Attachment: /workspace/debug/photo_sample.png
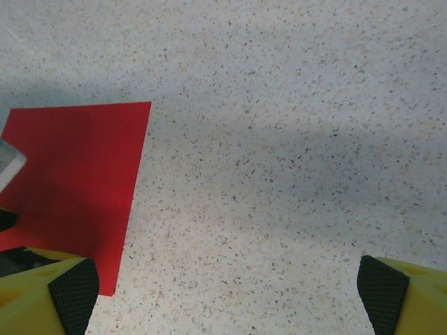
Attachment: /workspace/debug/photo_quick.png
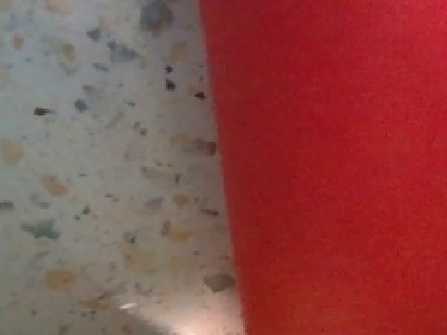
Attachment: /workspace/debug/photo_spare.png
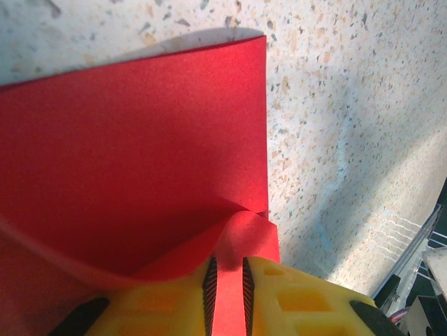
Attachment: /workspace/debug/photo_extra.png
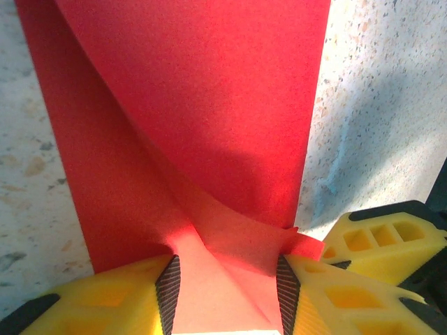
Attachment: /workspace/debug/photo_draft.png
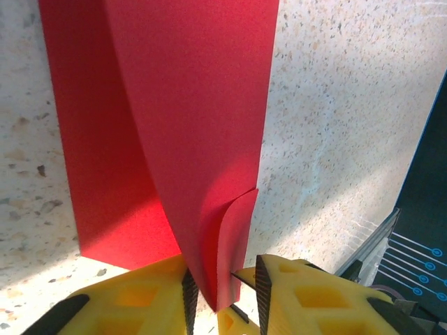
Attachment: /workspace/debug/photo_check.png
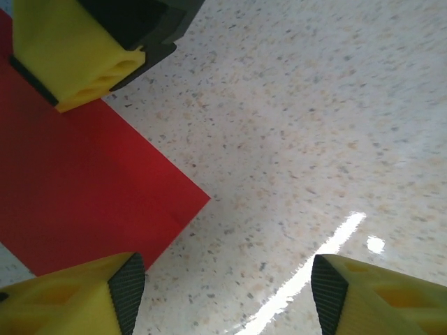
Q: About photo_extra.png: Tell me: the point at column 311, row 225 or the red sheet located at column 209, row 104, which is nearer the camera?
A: The red sheet located at column 209, row 104
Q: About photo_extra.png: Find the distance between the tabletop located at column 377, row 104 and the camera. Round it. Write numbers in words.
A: Sixteen centimetres
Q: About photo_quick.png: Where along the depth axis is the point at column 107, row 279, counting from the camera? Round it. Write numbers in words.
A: Eight centimetres
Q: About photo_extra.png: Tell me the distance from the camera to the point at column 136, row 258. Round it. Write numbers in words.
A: Eight centimetres
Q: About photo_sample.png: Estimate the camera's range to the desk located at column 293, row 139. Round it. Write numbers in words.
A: Twenty-four centimetres
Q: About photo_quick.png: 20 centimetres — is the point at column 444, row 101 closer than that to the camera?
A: Yep
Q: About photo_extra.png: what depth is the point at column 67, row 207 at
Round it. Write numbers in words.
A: Six centimetres
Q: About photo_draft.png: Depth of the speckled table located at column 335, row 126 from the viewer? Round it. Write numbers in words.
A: Twenty-one centimetres
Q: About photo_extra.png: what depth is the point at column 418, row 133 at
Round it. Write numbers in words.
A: Twenty-six centimetres
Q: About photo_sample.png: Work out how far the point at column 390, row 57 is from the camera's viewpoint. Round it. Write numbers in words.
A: Twenty-five centimetres
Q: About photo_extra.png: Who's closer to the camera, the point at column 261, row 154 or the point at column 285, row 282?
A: The point at column 285, row 282
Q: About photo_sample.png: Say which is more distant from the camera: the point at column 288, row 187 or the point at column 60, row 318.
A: The point at column 288, row 187
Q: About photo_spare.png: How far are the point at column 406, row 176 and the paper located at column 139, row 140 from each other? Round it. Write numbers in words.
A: Twenty-six centimetres
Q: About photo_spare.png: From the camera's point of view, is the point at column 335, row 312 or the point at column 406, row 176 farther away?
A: The point at column 406, row 176
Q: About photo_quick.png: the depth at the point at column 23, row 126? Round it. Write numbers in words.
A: Seven centimetres
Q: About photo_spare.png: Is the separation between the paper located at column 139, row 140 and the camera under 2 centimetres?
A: Nope
